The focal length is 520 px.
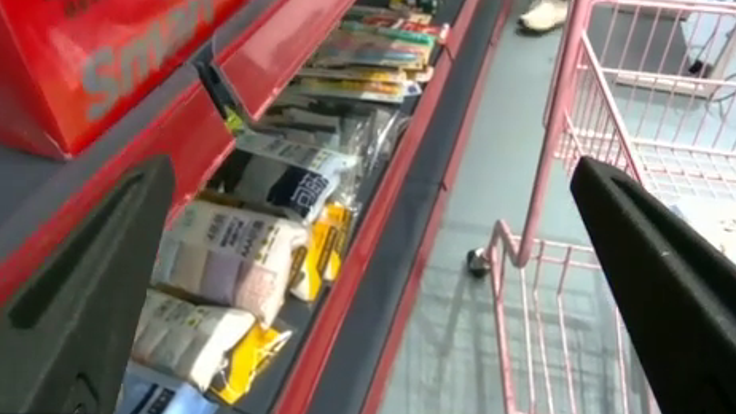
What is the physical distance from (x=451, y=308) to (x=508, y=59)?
1.069 m

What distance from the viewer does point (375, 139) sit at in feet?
2.711

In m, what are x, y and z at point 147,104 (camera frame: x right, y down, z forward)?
(-0.097, -0.045, 0.226)

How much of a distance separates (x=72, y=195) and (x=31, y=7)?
0.067 meters

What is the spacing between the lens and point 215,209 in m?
0.638

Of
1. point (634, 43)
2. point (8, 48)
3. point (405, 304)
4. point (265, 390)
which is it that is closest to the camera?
point (8, 48)

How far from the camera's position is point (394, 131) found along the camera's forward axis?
0.858m

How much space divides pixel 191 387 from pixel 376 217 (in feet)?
1.127

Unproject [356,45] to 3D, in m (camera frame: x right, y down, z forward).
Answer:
(-0.025, -0.323, 1.046)

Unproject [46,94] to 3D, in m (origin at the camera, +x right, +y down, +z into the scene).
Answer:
(-0.116, -0.041, 0.183)

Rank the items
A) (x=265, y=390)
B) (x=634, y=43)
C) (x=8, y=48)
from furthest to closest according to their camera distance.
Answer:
(x=634, y=43) → (x=265, y=390) → (x=8, y=48)

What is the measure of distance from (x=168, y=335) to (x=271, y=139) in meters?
0.294

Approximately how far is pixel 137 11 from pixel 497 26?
1.810 meters

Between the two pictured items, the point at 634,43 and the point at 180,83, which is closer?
the point at 180,83

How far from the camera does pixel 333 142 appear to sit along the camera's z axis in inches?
30.73

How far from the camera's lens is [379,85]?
3.095 ft

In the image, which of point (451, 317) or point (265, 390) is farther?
point (451, 317)

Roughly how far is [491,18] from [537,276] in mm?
991

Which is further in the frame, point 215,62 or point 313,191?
point 313,191

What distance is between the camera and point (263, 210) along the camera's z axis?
637 millimetres

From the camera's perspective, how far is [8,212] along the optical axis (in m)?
0.185

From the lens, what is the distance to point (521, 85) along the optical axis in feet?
5.942

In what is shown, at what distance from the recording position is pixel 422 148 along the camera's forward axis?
4.537ft
